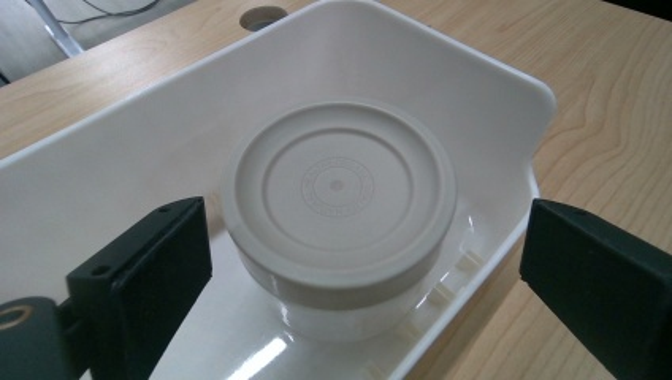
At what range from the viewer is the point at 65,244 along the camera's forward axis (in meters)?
0.15

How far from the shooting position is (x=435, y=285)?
18.5 cm

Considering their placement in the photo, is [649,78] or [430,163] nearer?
[430,163]

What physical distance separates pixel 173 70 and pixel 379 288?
29.7cm

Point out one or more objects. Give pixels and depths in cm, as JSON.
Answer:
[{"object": "white plastic tray", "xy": [444, 72], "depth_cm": 16.8}, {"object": "cream lid", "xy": [341, 193], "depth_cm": 11.9}]

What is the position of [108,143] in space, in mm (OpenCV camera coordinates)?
(-95, -20, 143)

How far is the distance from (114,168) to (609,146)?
30.1 centimetres

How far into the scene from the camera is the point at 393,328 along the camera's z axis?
0.17 meters

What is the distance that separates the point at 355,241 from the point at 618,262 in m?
0.06

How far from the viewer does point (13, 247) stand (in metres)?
0.14

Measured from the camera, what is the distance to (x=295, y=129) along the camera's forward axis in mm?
133

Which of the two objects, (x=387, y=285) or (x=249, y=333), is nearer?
(x=387, y=285)

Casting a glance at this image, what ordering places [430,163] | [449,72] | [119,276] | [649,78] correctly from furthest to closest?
[649,78] > [449,72] > [430,163] > [119,276]

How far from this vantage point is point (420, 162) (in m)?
0.12

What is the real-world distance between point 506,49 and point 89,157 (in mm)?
321

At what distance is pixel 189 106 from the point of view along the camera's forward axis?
0.16 metres

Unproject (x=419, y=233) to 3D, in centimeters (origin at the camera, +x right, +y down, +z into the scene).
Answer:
(2.5, 1.3, 10.5)

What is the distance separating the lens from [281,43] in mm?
176
